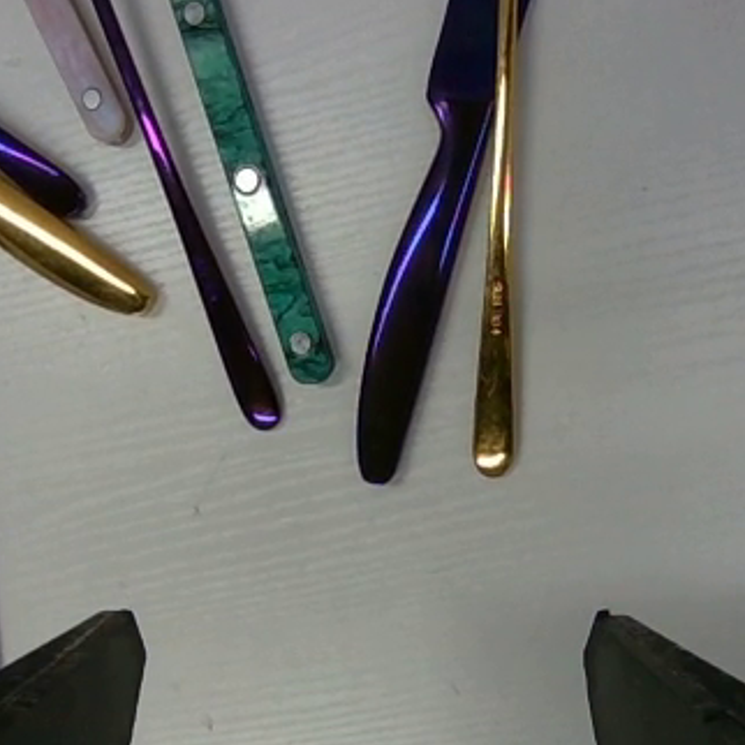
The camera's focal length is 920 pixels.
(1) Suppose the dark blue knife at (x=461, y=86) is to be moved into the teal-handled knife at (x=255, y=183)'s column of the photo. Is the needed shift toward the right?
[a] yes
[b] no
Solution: b
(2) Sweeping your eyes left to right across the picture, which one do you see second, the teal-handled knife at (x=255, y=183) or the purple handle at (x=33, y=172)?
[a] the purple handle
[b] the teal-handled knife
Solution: b
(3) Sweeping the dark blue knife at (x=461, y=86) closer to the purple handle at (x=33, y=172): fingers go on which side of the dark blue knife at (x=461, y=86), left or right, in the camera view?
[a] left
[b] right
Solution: b
